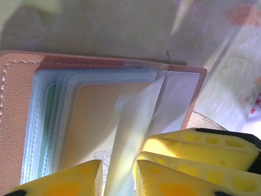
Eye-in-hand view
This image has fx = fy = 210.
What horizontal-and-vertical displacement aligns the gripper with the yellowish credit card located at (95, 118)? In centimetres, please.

left: 1.0 cm and up: 1.8 cm

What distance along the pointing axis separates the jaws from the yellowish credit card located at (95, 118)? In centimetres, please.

0.5 cm

